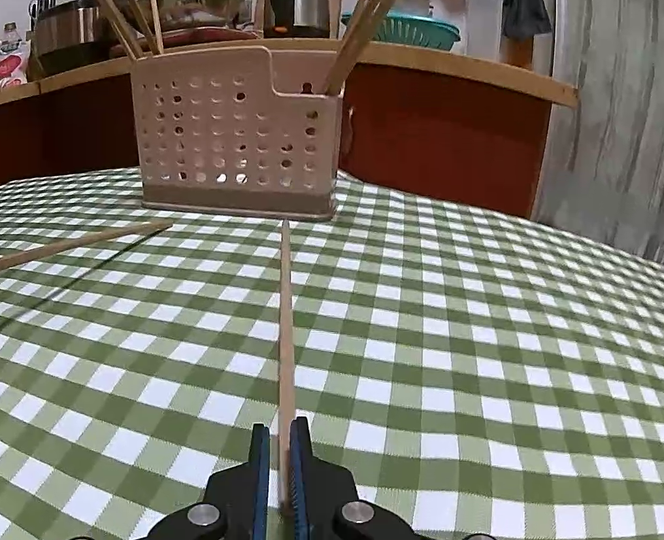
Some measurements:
[request] What depth would a depth sensor at the camera report for pixel (276, 214)?
1. 22 inches
2. 13 inches
[reply] 2.
[request] What depth would a depth sensor at the camera report for pixel (53, 260)?
1. 5 inches
2. 3 inches
3. 10 inches
[reply] 3.
[request] What depth would a depth sensor at the camera report for pixel (59, 184)?
1. 18 inches
2. 5 inches
3. 9 inches
[reply] 1.
[request] What depth would a depth sensor at the camera report for pixel (393, 263)?
1. 6 inches
2. 11 inches
[reply] 2.
[request] What depth would a depth sensor at the camera report for pixel (469, 271)?
1. 37 inches
2. 20 inches
3. 11 inches
[reply] 3.
